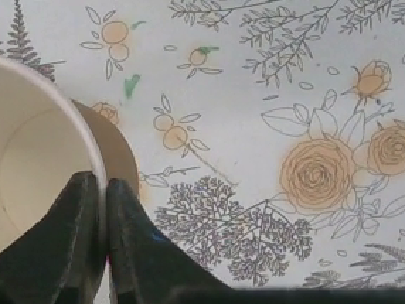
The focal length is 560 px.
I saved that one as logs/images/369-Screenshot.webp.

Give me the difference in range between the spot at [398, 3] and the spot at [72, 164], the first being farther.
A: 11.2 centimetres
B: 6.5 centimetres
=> B
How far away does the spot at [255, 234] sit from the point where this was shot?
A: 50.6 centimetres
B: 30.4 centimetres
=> B
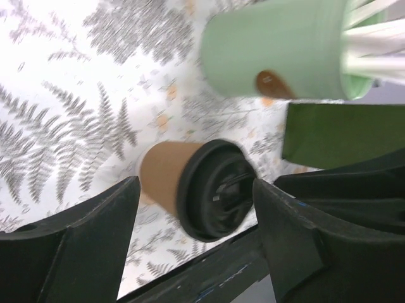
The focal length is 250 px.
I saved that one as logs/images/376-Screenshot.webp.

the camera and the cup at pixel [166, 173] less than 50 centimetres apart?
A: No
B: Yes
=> B
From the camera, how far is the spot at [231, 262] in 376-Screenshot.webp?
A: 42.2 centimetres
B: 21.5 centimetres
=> A
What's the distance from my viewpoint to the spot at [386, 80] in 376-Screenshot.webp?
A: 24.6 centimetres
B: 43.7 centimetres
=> A
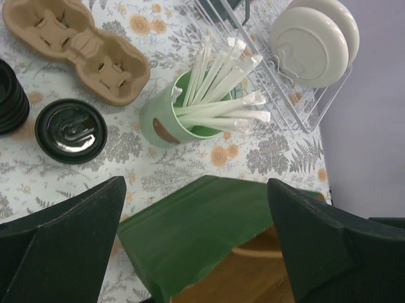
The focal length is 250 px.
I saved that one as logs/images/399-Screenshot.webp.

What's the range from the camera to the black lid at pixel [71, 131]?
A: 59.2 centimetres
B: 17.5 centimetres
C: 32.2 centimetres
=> C
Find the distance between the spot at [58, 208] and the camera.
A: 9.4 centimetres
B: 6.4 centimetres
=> A
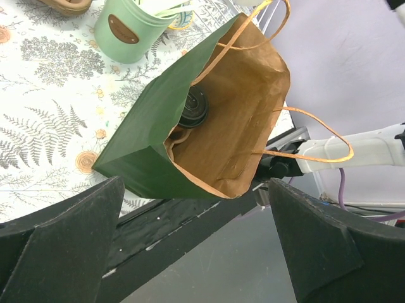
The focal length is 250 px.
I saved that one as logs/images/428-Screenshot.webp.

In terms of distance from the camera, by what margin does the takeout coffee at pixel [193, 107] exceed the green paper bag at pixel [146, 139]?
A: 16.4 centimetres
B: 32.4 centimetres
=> A
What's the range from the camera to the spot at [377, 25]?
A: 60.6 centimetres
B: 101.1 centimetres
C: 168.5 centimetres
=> A
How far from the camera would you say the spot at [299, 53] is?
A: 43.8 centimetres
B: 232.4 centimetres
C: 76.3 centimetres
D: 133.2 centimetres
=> C
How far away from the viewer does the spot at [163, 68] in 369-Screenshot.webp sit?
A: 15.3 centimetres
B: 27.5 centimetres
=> B
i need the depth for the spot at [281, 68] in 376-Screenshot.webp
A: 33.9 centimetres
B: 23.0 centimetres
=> B
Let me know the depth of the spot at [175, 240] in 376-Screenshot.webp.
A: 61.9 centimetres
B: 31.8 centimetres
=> B
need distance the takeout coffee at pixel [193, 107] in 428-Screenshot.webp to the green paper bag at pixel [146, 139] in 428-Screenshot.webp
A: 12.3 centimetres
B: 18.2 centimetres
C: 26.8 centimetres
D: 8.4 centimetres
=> B
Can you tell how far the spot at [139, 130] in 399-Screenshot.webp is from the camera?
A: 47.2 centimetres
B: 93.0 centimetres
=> A
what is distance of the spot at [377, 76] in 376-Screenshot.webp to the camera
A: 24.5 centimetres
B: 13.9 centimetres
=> A
